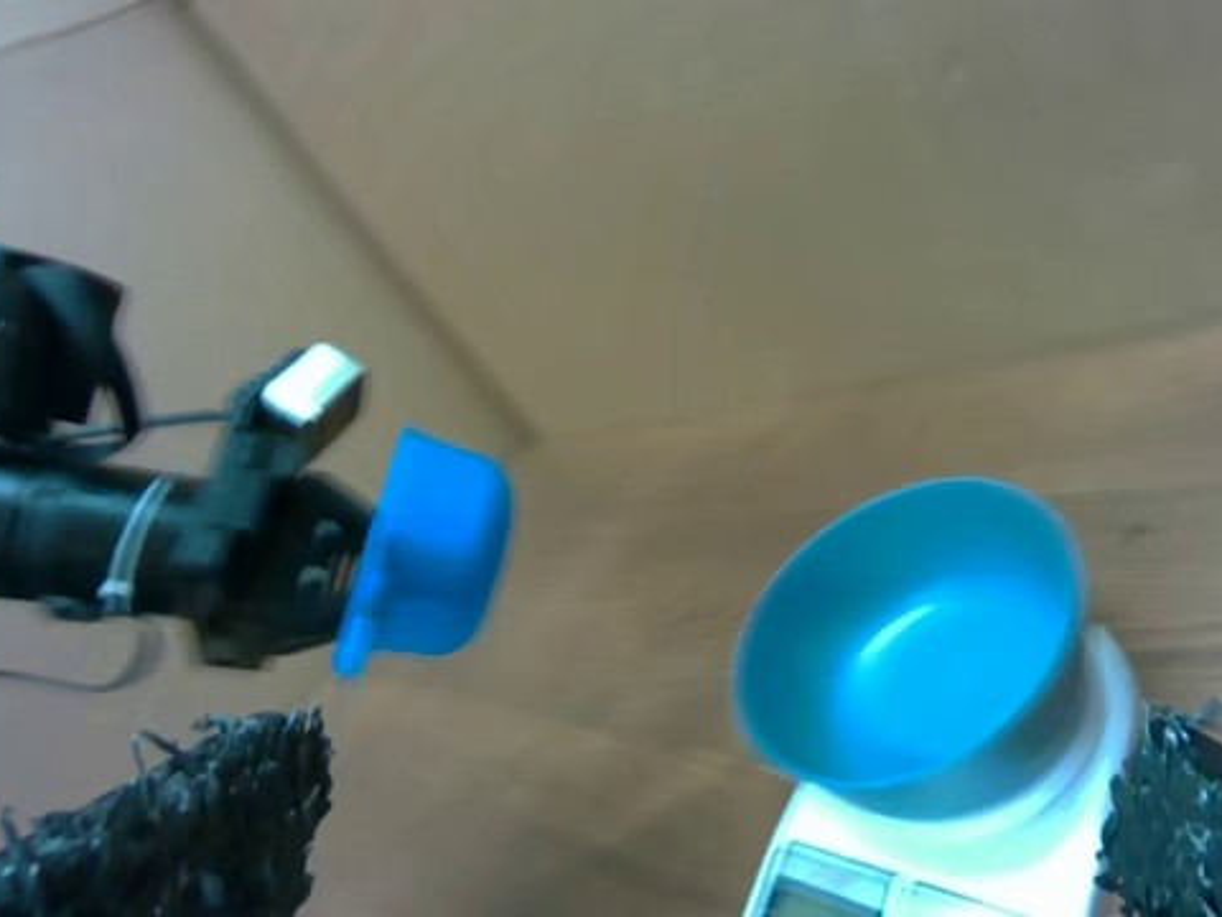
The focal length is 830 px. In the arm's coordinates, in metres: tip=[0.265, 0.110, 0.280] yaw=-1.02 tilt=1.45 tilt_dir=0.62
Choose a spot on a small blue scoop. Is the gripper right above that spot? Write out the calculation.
Small blue scoop: pixel (441, 526)
Going straight down, the gripper lands: below the picture
Offset right in the picture ≈ -0.147 m
Offset up in the picture ≈ 0.181 m
Picture right, in the arm's axes = (cos(yaw), sin(yaw)) = (cos(-1.02), sin(-1.02)) = (0.523, -0.852)
Picture up, in the arm's axes = (-sin(yaw), cos(yaw)) = (0.852, 0.523)
Move = offset right × picture right + offset up × picture up = -0.147 × (0.523, -0.852) + 0.181 × (0.852, 0.523) = (0.077, 0.220) m
Target = tip + move = (0.265, 0.110) + (0.077, 0.220) = (0.342, 0.330) m
Distance to move = √(0.077² + 0.220²) = 0.233 m
Lined up (within 0.02 m)? 0.233 ≥ 0.02, so no
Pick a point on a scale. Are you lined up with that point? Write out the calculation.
Scale: pixel (1001, 862)
Going straight down, the gripper lands: below the picture
Offset right in the picture ≈ -0.030 m
Offset up in the picture ≈ 0.136 m
Picture right, in the arm's axes = (cos(yaw), sin(yaw)) = (cos(-1.02), sin(-1.02)) = (0.523, -0.852)
Picture up, in the arm's axes = (-sin(yaw), cos(yaw)) = (0.852, 0.523)
Move = offset right × picture right + offset up × picture up = -0.030 × (0.523, -0.852) + 0.136 × (0.852, 0.523) = (0.100, 0.097) m
Target = tip + move = (0.265, 0.110) + (0.100, 0.097) = (0.365, 0.207) m
Distance to move = √(0.100² + 0.097²) = 0.139 m
Lined up (within 0.02 m)? 0.139 ≥ 0.02, so no
